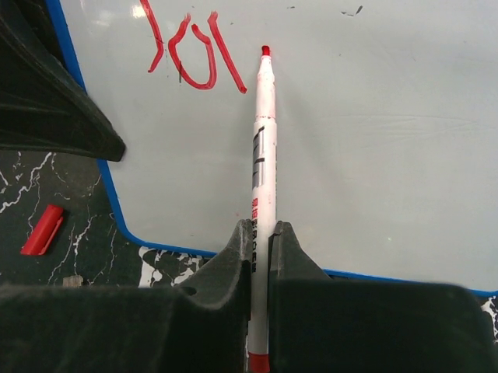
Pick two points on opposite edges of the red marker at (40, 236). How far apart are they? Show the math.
True span ≈ 4.1 cm
Opposite edges: (30, 255), (59, 207)
Apparent span = √((59 − 30)² + (255 − 207)²) = 56 px
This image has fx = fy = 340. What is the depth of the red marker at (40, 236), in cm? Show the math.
Depth = focal length × true span / apparent span = 340 × 4.1 / 56 = 24.9 cm
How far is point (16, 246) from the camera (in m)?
0.266
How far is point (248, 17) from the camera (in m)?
0.136
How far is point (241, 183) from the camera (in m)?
0.203
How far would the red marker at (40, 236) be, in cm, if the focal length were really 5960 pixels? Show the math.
Depth = focal length × true span / apparent span = 5960 × 4.1 / 56 = 436.4 cm
